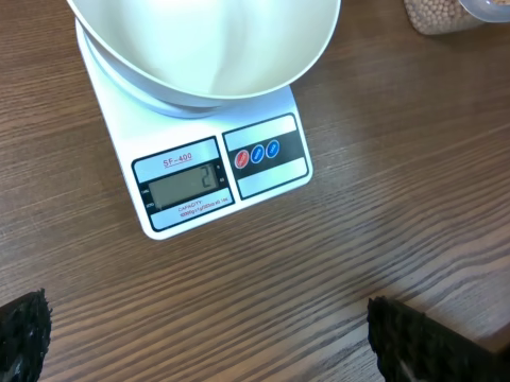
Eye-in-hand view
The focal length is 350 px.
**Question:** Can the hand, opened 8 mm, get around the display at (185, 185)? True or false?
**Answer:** false

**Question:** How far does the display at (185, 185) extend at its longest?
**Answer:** 51 mm

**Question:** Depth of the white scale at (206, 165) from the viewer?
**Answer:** 263 mm

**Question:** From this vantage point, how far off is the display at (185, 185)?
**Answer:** 258 mm

